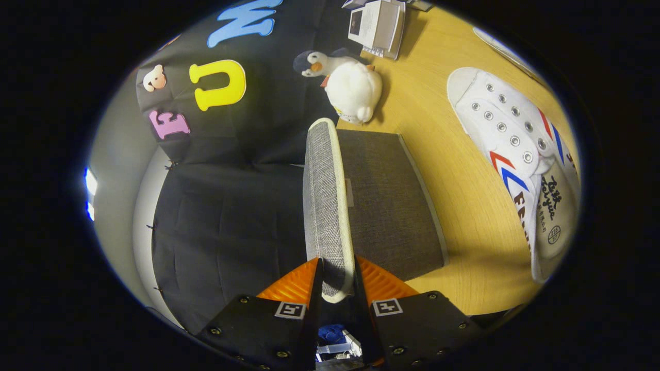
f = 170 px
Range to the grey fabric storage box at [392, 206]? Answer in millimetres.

200 mm

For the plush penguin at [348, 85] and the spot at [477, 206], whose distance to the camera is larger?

the plush penguin at [348, 85]

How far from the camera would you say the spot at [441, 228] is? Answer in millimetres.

208 mm

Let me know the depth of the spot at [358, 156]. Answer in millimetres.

225 mm

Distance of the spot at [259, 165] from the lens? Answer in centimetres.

99.5 cm

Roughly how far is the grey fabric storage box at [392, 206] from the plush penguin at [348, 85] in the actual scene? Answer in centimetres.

30.6 cm

